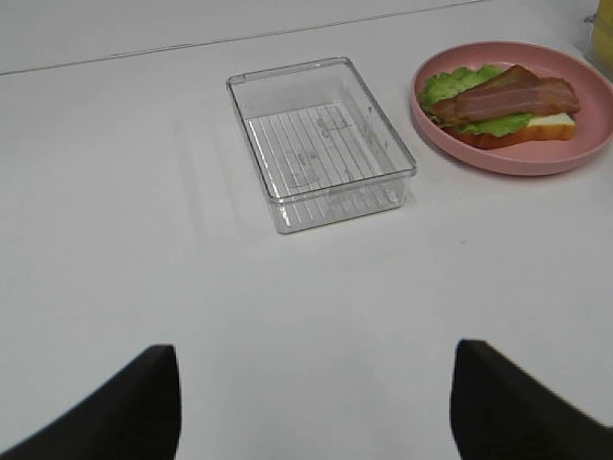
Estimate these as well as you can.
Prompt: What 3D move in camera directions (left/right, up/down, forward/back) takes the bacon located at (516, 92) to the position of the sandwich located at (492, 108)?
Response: Left: 27 mm, then down: 19 mm, then back: 10 mm.

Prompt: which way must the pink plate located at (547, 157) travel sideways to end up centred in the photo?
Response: Left.

